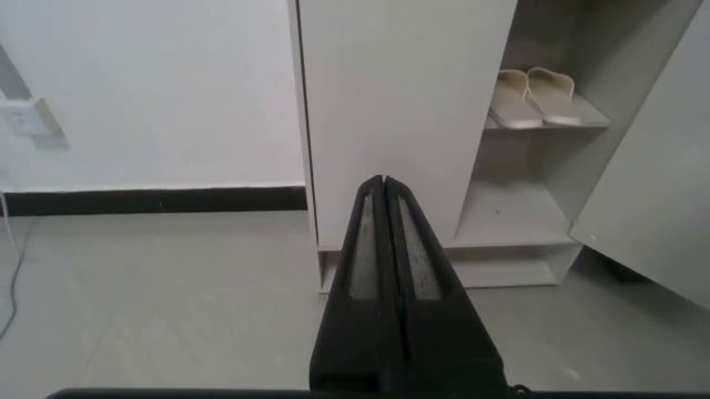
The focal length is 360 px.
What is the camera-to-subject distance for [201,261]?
2.457 ft

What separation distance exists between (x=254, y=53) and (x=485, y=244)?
523 millimetres

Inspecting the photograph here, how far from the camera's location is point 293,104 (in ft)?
2.286

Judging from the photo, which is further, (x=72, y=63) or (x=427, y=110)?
(x=72, y=63)

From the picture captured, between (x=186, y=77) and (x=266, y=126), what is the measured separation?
16.5 centimetres

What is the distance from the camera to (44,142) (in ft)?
2.377

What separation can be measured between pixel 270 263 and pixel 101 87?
1.484 ft

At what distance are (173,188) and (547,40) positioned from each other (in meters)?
0.811

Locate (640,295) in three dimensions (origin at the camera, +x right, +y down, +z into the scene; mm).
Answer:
(571, 182, 713)

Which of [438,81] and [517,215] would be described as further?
[517,215]

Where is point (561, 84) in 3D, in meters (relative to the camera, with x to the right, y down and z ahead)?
(0.339, -0.193, 0.585)

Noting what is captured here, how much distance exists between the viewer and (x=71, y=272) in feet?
2.403

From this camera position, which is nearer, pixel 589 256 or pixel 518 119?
pixel 518 119

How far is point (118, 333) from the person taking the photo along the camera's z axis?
64.0 centimetres

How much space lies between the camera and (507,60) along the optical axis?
2.192ft

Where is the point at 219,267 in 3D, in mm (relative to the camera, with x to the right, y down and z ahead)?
(-272, 129, 738)

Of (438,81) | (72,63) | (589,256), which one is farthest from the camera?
(589,256)

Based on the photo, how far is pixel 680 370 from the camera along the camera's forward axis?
0.605m

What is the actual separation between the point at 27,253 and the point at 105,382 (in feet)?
1.338

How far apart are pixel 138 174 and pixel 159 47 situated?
0.292 m

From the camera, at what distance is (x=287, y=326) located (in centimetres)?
65.0

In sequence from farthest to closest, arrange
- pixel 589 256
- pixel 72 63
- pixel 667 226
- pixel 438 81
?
pixel 589 256
pixel 72 63
pixel 667 226
pixel 438 81

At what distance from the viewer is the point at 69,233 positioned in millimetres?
801
